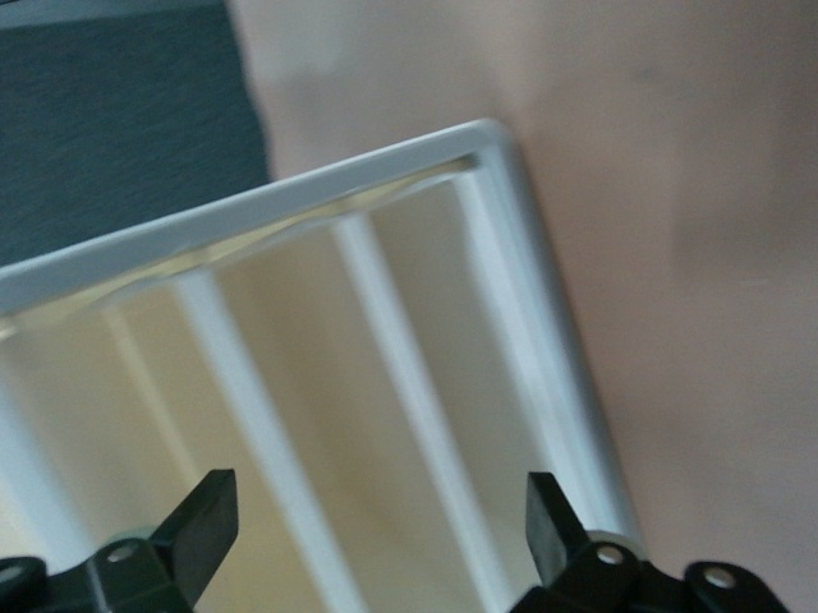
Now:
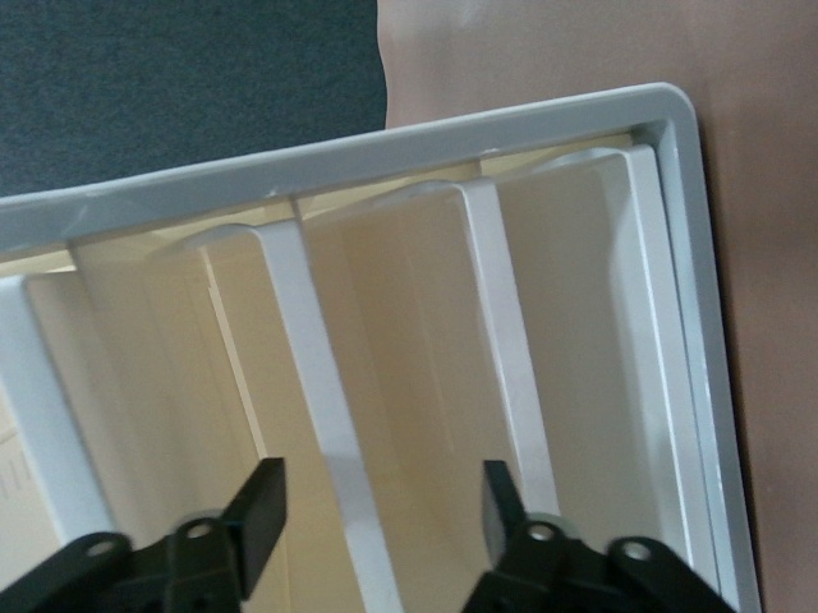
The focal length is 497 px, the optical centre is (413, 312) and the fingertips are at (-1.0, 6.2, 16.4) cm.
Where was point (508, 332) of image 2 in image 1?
[397, 326]
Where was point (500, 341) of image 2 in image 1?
[392, 335]
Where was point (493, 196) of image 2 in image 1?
[367, 221]
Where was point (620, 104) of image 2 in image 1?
[451, 139]
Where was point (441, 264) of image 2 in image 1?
[334, 282]
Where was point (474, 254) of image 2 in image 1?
[360, 269]
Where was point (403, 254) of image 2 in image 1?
[300, 280]
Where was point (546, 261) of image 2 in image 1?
[422, 266]
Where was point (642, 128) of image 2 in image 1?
[475, 153]
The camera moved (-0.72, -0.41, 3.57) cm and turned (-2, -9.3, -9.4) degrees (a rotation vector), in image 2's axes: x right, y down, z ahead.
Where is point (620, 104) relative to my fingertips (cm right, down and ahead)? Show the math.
Match in image 1: (451, 139)
Lens distortion: small
Corrected for the turn = (451, 139) rotated by (2, 9.3, 9.4) degrees = (565, 129)
Shift in x = 565 − 620 = -55 px
Pixels from centre = 565 − 413 = 152 px
Depth = (focal length × move right − pixels from centre × move ahead) / shift = (497 × (-0.72) − 152 × 3.57) / (-55) = (-357.84 − 542.64) / (-55) = -900.48 / (-55) = 16.4 cm
Right of the camera = (x − centre x) × depth / focal length = (620 − 413) × 16.4 / 497 = 6.8 cm
Down from the camera = (y − centre y) × depth / focal length = (104 − 312) × 16.4 / 497 = -6.9 cm
From the fingertips = (right, down, depth) − fingertips = (6.8, -6.9, 16.4) − (-1.0, 6.2, 16.4) = (7.8, -13.1, 0.0) cm
Between the fingers? no
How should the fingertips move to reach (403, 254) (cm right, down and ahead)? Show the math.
Match in image 1: (300, 280)
Lens distortion: small
Corrected for the turn = (300, 280) rotated by (2, 9.3, 9.4) degrees = (390, 252)
Shift in x = 390 − 403 = -13 px
Pixels from centre = 390 − 413 = -23 px
Depth = (focal length × move right − pixels from centre × move ahead) / shift = (497 × (-0.72) − (-23) × 3.57) / (-13) = (-357.84 − (-82.11)) / (-13) = -275.73 / (-13) = 21.2 cm
Right of the camera = (x − centre x) × depth / focal length = (403 − 413) × 21.2 / 497 = -0.4 cm
Down from the camera = (y − centre y) × depth / focal length = (254 − 312) × 21.2 / 497 = -2.5 cm
From the fingertips = (right, down, depth) − fingertips = (-0.4, -2.5, 21.2) − (-1.0, 6.2, 16.4) = (0.6, -8.7, 4.8) cm
Between the fingers? no
